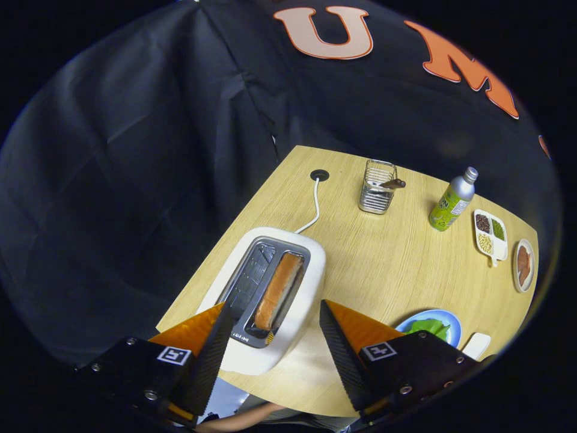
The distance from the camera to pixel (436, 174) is fifty-five centimetres.
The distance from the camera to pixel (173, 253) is sixty-nine centimetres.
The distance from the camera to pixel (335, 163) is sixty centimetres.
